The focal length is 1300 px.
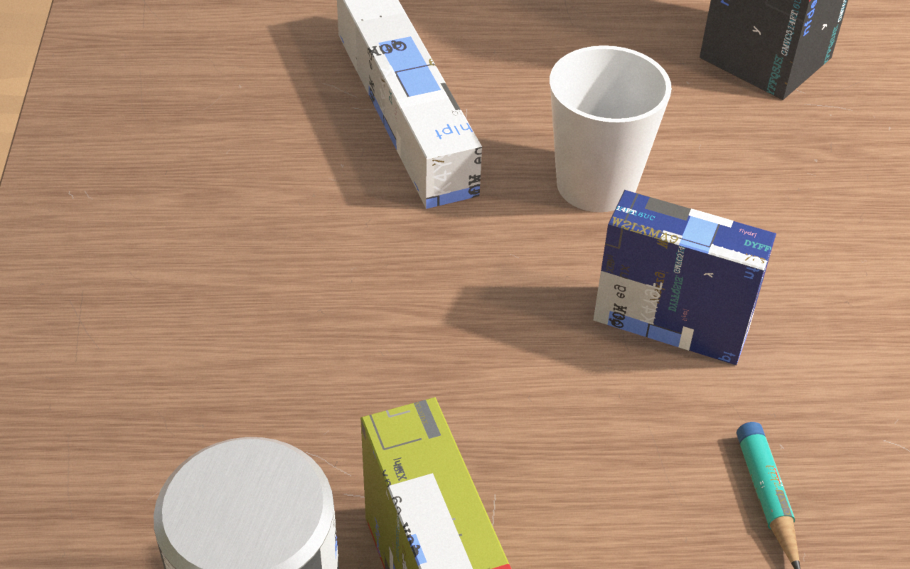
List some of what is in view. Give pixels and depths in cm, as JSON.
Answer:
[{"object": "cup", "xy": [601, 143], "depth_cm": 76.7}]

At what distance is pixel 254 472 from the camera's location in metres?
0.548

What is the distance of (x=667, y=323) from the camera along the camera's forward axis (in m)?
0.734

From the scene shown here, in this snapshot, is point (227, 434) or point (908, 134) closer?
point (227, 434)

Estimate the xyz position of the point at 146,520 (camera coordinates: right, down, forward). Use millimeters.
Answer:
(-156, 119, 659)

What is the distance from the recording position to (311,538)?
52.8 cm

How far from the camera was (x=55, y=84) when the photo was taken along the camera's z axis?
893 millimetres

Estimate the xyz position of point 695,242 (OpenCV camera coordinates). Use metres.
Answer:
(0.127, -0.022, 0.690)

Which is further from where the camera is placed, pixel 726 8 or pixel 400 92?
pixel 726 8

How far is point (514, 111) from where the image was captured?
34.83 inches

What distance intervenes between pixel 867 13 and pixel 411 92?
0.373 metres

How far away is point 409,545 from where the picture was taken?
556 millimetres

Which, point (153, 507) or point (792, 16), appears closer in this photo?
point (153, 507)

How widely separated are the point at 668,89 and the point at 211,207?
290mm

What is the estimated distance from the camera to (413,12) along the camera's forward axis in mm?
959

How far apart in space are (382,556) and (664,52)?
45.8cm

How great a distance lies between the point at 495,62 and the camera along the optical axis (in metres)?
0.920

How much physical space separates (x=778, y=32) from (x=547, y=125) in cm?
16.5
